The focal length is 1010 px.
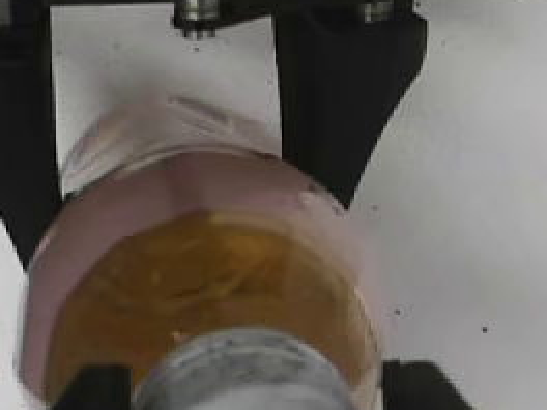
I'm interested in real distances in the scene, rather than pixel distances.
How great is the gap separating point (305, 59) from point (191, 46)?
0.117 meters

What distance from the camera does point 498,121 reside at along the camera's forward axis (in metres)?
0.334

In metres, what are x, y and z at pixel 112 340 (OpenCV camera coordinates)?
(-0.023, 0.019, 0.142)

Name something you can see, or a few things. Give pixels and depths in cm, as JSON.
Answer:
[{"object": "bottle", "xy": [202, 280], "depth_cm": 14.2}]

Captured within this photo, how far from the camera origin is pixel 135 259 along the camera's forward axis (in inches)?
5.66

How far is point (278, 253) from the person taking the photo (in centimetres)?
14.6

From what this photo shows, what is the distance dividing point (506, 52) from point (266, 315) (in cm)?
21.4

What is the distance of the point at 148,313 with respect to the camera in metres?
0.141

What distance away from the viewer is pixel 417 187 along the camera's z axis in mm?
332

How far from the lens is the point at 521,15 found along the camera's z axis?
33.1 centimetres

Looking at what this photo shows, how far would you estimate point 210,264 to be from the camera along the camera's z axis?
0.469ft

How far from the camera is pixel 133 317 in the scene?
0.464ft

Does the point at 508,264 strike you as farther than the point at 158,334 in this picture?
Yes

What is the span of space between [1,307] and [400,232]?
13.0 centimetres

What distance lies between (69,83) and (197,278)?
0.600 ft

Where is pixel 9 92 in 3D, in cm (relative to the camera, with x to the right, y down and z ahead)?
(-4.8, -2.0, 18.4)

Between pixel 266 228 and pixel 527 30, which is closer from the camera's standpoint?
pixel 266 228
